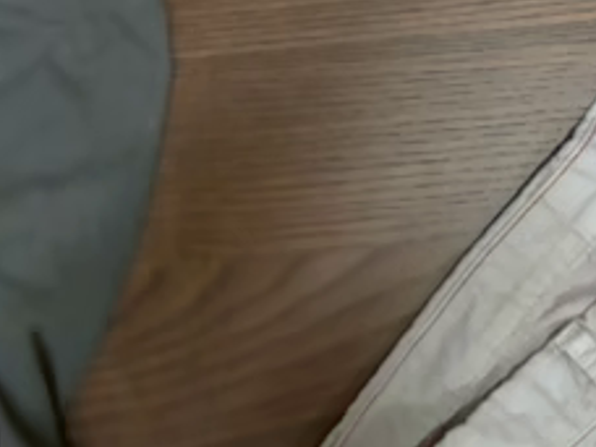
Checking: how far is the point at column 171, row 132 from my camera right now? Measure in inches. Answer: 15.0 in
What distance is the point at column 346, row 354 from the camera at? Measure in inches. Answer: 14.8 in
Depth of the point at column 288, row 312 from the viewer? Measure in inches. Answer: 14.9 in
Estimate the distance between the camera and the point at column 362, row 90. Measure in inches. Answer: 14.7 in
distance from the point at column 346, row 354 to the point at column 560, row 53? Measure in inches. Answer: 6.4 in
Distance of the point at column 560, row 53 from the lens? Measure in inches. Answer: 14.2 in
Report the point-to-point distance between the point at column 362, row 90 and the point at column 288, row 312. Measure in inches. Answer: 4.0 in
